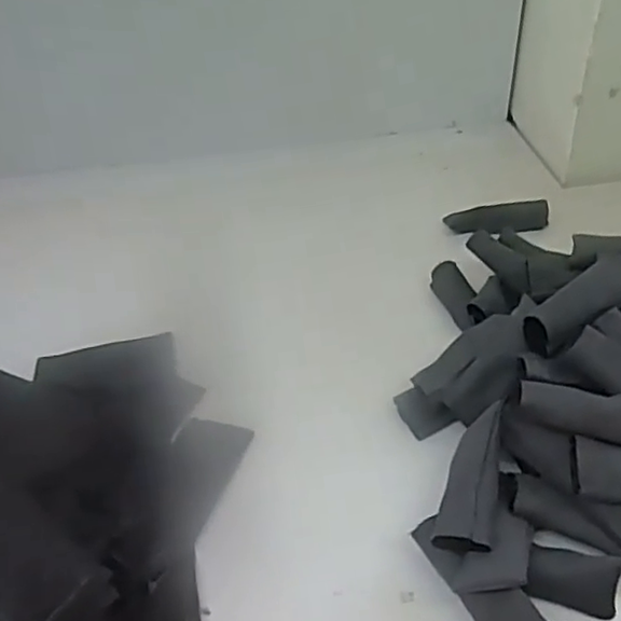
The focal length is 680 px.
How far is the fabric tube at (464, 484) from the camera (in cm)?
43.7
